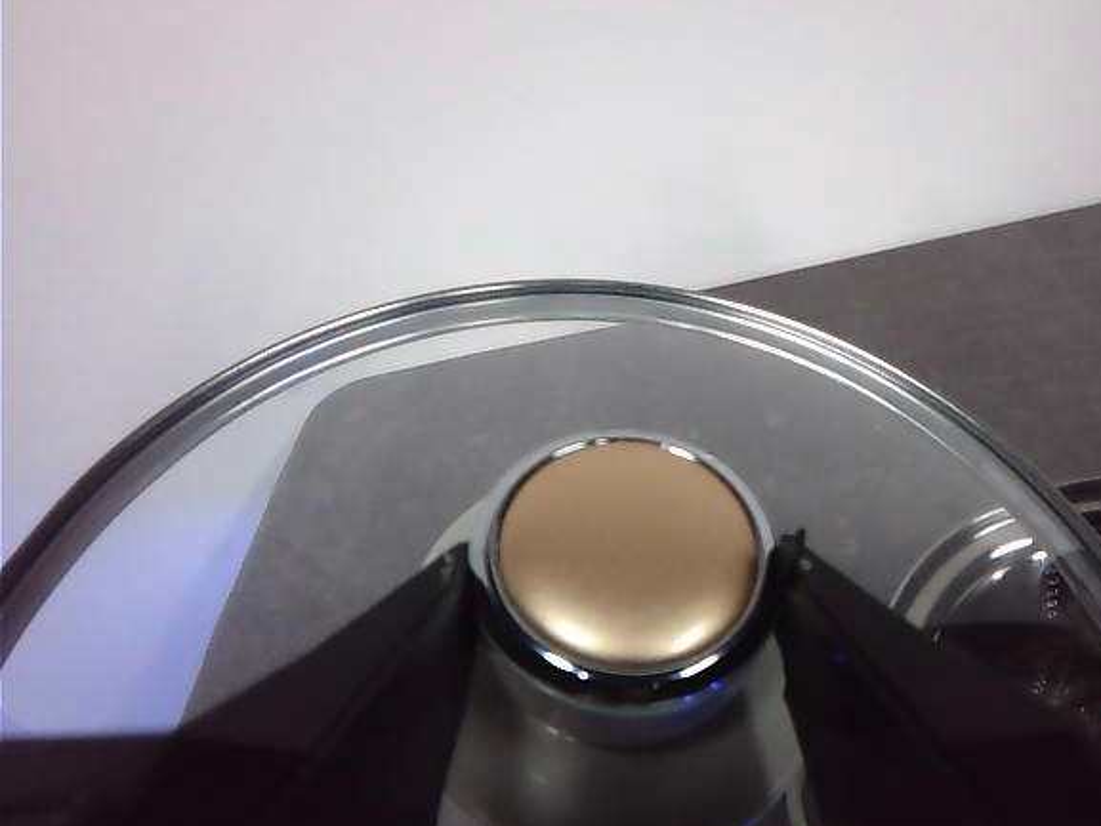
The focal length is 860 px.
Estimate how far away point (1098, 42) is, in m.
0.699
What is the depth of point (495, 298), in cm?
23.3
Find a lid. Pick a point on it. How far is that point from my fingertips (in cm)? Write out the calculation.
Where the fingertips would meet: at (624, 567), depth ≈ 13.3 cm
Lid: at (621, 439), depth ≈ 13.2 cm
Forward = object depth - fingertip depth = 13.2 - 13.3 = -0.1 cm
Right of the fingertips ≈ 0.0 cm
Down from the fingertips ≈ -2.0 cm
Distance = √(forward² + right² + down²) = √((-0.1)² + 0.0² + (-2.0)²) = 2.0 cm
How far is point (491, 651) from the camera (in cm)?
12.1
